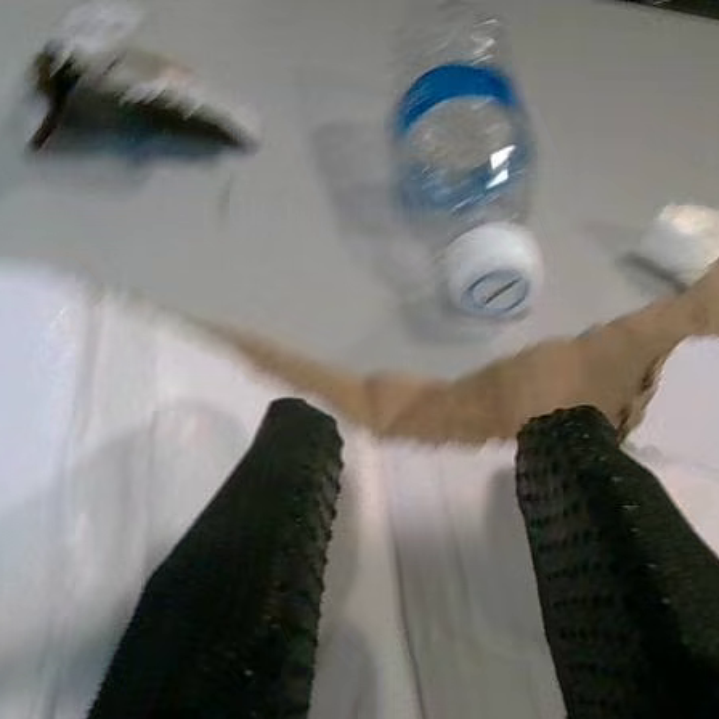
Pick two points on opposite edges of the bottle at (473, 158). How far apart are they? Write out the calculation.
Actual size ~ 4.9 cm
Edge pixels: (397, 164), (531, 154)
Size in pixels = sqrt((531 - 397)**2 + (164 - 154)**2) = 134 px
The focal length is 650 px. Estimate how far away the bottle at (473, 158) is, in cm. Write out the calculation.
Distance from the camera = focal length * actual size / size in pixels = 650 * 4.9 / 134 = 23.8 cm
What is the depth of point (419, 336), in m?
0.21
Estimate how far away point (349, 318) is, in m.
0.21
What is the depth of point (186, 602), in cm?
6.2
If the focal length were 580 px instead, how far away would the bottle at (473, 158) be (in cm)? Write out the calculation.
Distance from the camera = focal length * actual size / size in pixels = 580 * 4.9 / 134 = 21.2 cm
